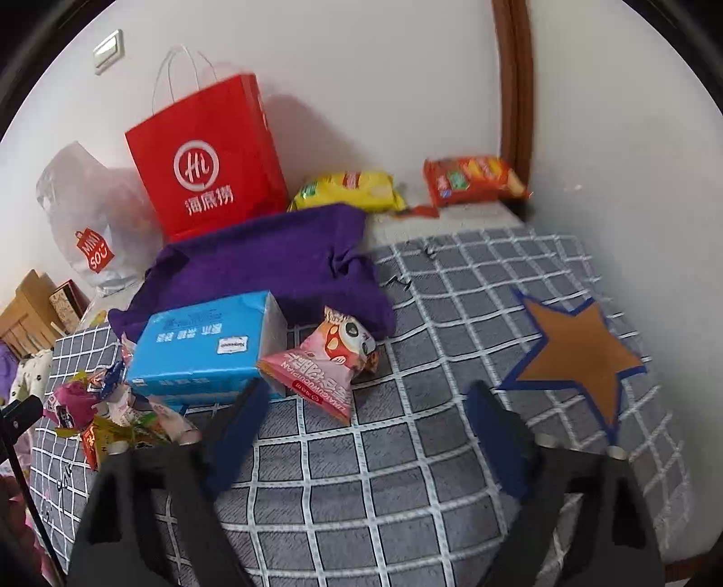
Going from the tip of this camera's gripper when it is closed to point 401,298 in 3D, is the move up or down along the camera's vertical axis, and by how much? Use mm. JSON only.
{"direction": "up", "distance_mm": 46}

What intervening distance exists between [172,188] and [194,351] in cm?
32.9

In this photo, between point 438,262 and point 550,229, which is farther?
point 550,229

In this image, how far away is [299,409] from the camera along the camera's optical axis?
216mm

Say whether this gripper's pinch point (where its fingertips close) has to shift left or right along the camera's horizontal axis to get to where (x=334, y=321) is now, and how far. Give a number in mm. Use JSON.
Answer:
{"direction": "left", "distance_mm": 28}

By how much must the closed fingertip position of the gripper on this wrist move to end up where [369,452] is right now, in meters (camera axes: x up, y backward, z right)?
(-0.071, -0.058, 0.001)

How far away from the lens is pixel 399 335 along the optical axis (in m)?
0.26

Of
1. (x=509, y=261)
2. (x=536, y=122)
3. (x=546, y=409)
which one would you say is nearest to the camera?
(x=546, y=409)

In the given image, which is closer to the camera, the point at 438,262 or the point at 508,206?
the point at 438,262

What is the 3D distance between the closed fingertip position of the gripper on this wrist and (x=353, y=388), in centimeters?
10.4

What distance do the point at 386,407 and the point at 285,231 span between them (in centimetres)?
31.2

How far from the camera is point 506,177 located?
0.43 metres

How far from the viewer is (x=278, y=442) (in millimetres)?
198

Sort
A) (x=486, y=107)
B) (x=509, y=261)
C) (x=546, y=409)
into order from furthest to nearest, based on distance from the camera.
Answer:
1. (x=486, y=107)
2. (x=509, y=261)
3. (x=546, y=409)

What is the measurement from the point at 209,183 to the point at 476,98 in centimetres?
52.2

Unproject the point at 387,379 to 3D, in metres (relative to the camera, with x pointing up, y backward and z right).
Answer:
(-0.060, -0.229, 0.017)

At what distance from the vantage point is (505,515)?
0.13 metres

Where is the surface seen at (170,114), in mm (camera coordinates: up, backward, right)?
(286, -257, -290)

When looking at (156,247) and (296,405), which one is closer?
(296,405)

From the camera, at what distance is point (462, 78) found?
0.38m

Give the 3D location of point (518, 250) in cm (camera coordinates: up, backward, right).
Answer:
(7.7, -33.2, 20.5)

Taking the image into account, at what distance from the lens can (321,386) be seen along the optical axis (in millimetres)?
194

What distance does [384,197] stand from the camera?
42.2cm

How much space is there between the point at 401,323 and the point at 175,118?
43.1 cm

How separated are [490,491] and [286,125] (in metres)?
0.58

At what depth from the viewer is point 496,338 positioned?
0.24 meters

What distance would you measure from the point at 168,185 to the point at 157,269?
14.1 cm
